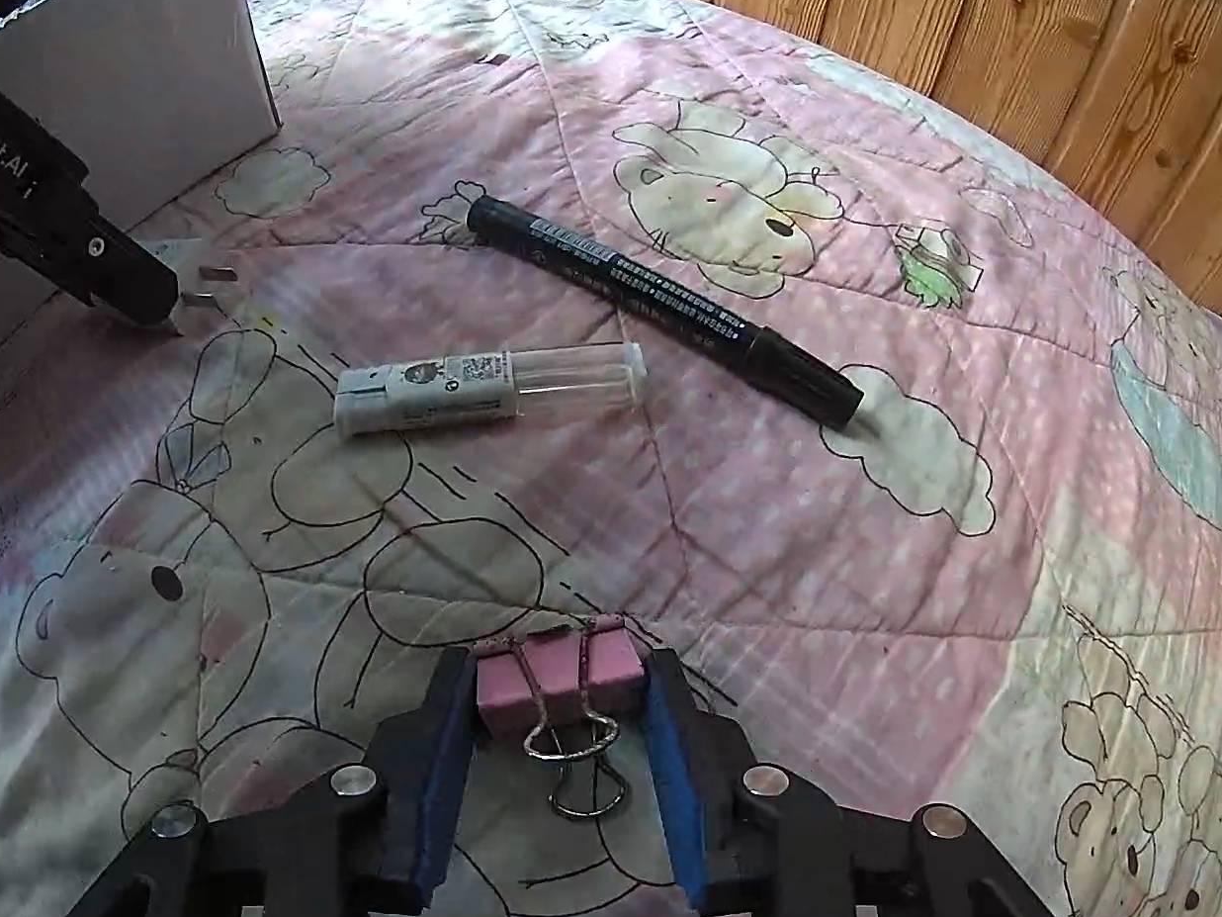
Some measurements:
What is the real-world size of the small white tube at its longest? The overall length of the small white tube works out to 8.0 centimetres.
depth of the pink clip The estimated depth of the pink clip from the camera is 11.2 centimetres.
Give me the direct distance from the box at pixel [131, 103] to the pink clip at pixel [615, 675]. Measured in 3D, the distance from the box at pixel [131, 103] to the pink clip at pixel [615, 675] is 27.3 centimetres.
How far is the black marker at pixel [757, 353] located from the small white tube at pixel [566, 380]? The direct distance between the black marker at pixel [757, 353] and the small white tube at pixel [566, 380] works out to 5.2 centimetres.
